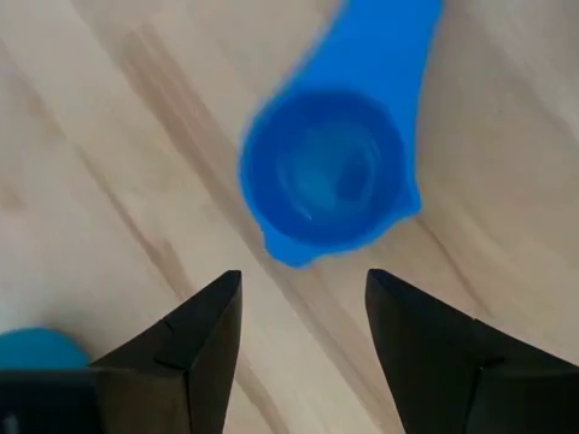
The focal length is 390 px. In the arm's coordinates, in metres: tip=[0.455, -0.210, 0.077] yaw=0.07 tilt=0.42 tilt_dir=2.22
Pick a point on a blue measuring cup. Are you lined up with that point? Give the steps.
Blue measuring cup: pixel (327, 157)
Going straight down, the gripper lands at: (335, 261)
Gap right in the image ≈ -0.003 m
Gap up in the image ≈ 0.047 m
Image right, in the arm's axes = (cos(yaw), sin(yaw)) = (cos(0.07), sin(0.07)) = (0.998, 0.070)
Image up, in the arm's axes = (-sin(yaw), cos(yaw)) = (-0.070, 0.998)
Move = gap right × image right + gap up × image up = -0.003 × (0.998, 0.070) + 0.047 × (-0.070, 0.998) = (-0.006, 0.047) m
Goal = tip + move = (0.455, -0.210) + (-0.006, 0.047) = (0.449, -0.163) m
Distance to move = √((-0.006)² + 0.047²) = 0.047 m
Lined up (within 0.02 m)? 0.047 ≥ 0.02, so no
